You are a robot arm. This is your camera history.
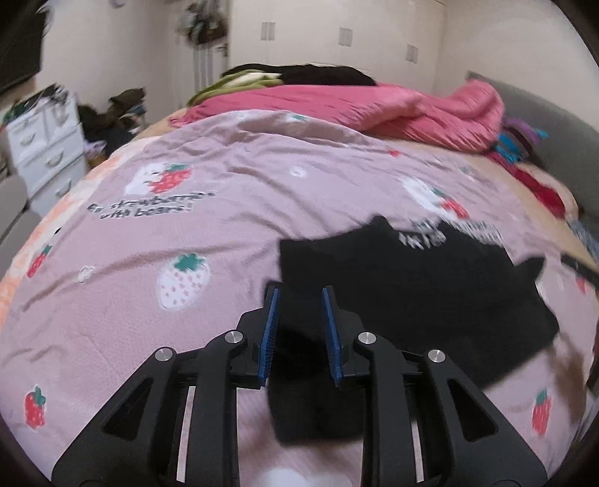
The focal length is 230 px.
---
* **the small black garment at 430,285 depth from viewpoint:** 0.241 meters
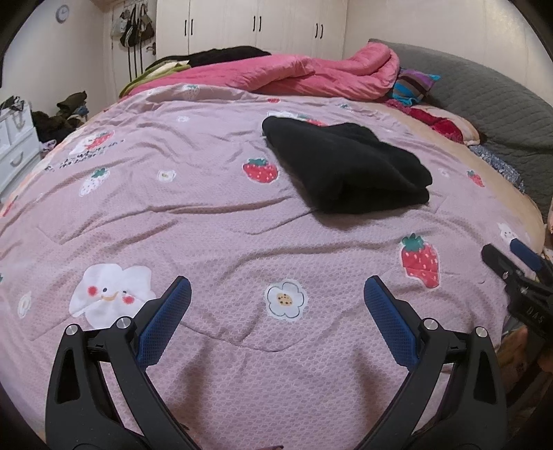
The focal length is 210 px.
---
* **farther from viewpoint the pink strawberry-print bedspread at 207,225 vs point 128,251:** The pink strawberry-print bedspread at 207,225
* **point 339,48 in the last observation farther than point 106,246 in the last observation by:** 1.925 meters
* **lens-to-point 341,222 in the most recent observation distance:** 0.233 meters
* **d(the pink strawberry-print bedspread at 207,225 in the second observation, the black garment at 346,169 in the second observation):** 0.158 meters
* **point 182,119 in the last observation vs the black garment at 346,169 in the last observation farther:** Point 182,119 in the last observation
